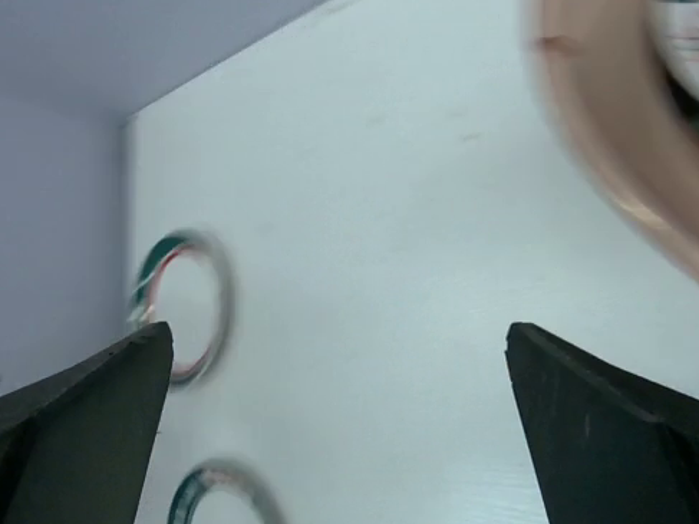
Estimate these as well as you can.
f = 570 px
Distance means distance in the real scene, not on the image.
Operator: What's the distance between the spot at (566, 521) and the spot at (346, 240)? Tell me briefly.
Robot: Looks like 457 mm.
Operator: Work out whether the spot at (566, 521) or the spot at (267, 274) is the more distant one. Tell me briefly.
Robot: The spot at (267, 274), it's more distant.
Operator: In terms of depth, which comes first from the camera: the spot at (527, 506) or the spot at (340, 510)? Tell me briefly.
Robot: The spot at (527, 506) is nearer.
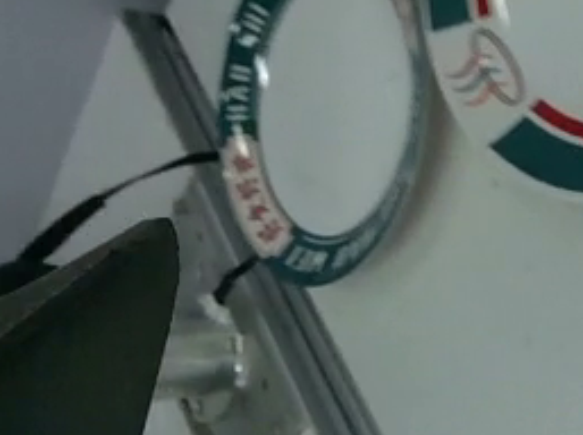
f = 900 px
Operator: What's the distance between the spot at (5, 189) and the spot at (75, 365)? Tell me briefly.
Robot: Looks like 753 mm.
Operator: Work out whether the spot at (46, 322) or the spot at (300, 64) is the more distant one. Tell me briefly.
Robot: The spot at (300, 64), it's more distant.
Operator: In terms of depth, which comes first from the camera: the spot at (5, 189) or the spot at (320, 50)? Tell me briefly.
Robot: The spot at (320, 50) is nearer.
